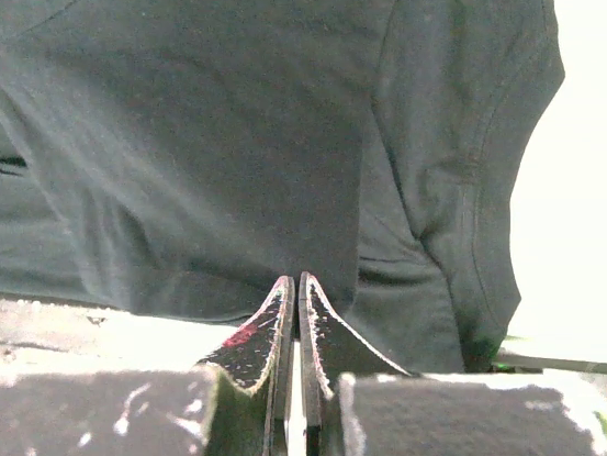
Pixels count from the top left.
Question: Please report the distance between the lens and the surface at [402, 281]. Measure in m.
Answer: Depth: 0.276 m.

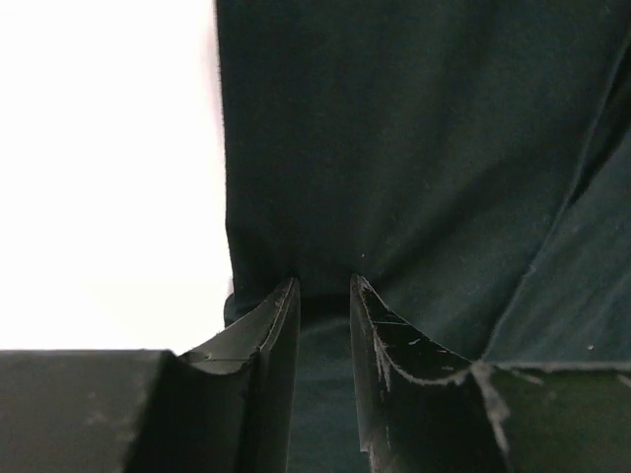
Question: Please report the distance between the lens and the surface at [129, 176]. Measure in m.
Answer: Depth: 0.125 m.

